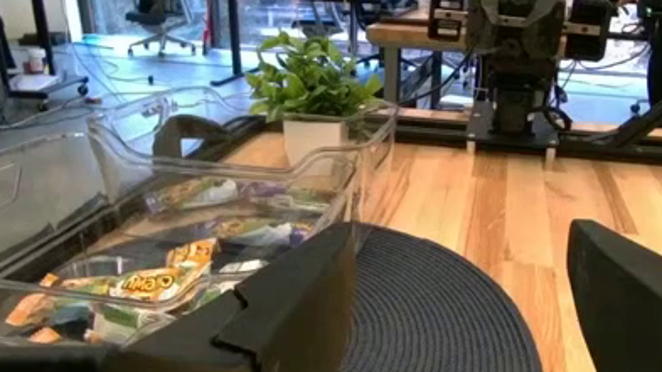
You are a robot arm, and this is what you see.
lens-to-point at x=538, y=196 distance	593 mm
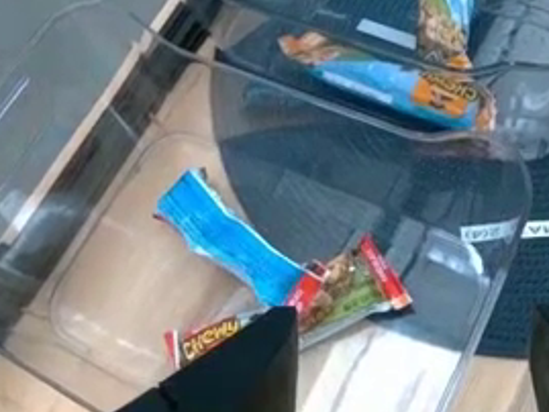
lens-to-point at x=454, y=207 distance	355 mm
